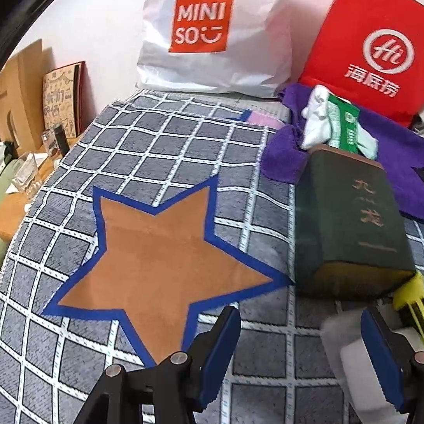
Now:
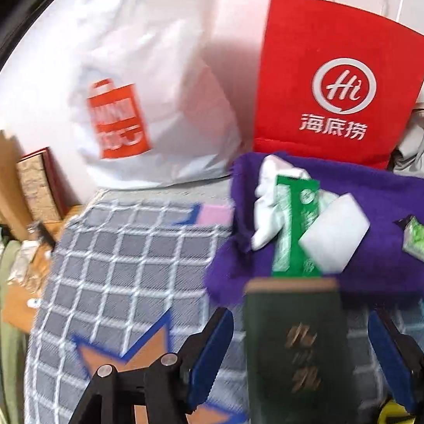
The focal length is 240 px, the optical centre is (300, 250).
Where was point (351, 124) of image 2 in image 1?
[387, 82]
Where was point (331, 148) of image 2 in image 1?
[366, 97]
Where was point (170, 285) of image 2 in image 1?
[219, 158]
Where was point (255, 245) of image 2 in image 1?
[305, 144]
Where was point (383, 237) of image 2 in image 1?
[405, 175]
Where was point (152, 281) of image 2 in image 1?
[198, 153]
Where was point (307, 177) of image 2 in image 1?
[350, 103]
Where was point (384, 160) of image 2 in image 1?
[407, 120]
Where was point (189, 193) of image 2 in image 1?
[239, 102]
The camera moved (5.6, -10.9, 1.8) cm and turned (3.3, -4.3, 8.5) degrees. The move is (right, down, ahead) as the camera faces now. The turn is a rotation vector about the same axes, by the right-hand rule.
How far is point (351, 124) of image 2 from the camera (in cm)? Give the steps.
In image 1: (387, 82)
Lens distortion: too large to triangulate
Depth by eye ≈ 30.5 cm
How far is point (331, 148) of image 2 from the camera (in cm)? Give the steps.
In image 1: (366, 97)
Lens distortion: too large to triangulate
Depth by eye ≈ 33.9 cm
